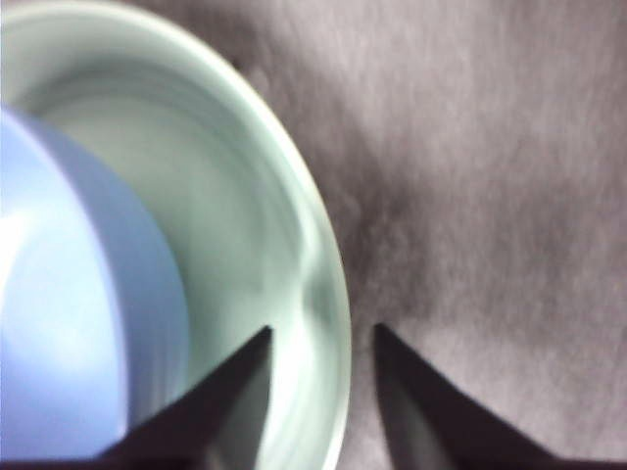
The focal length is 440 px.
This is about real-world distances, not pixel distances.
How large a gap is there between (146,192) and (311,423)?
0.328 feet

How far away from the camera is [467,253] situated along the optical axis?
0.430 ft

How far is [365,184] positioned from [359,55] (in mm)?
41

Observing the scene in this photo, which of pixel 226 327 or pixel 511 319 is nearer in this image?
pixel 511 319

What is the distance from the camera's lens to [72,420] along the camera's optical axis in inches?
6.28

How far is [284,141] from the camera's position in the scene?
0.389 feet

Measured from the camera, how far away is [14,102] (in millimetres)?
173

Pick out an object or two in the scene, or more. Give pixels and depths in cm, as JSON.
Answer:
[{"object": "bowl", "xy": [69, 324], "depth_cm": 16.9}]

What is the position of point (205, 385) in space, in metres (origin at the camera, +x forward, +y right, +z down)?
(0.089, -0.023, 0.030)

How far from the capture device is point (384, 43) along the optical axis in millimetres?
137

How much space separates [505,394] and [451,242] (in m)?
0.046

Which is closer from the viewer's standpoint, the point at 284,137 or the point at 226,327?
the point at 284,137

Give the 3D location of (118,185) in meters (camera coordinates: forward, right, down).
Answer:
(0.112, -0.051, -0.012)

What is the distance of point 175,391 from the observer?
0.121 metres

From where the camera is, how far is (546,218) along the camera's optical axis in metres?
0.125

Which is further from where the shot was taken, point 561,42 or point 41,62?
point 41,62

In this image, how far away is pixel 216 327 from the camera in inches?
6.15

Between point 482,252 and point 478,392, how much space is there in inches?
1.63
